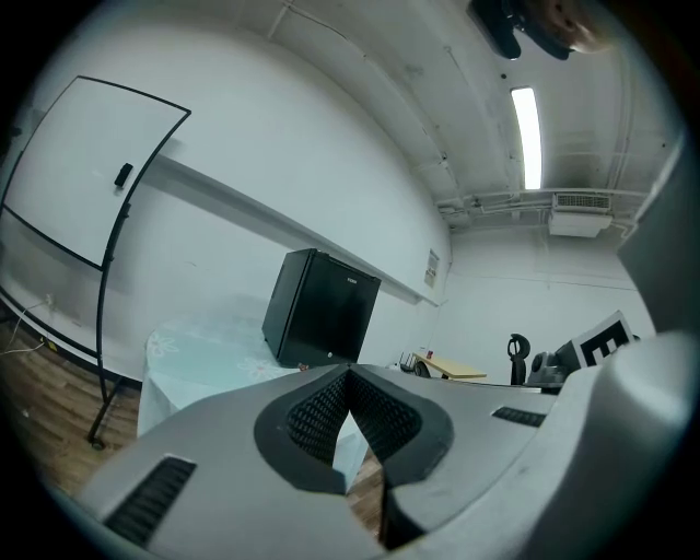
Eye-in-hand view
Prompt: Straight-line distance, the surface at x=397, y=160 to the table at x=203, y=343? Use feet. Leave out the unit.
Response: 7.7

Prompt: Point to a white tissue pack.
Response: white tissue pack not visible

Prompt: Checking: how far is the surface at x=458, y=349 from my camera right now? Use feet. Leave out the unit.
Response: 7.5

Prompt: The surface at x=338, y=268 and the surface at x=475, y=243: which is further from the camera?
Response: surface at x=475, y=243

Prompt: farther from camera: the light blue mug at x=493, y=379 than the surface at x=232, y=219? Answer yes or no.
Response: not in the image

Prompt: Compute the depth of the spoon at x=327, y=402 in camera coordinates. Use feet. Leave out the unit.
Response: not in the image

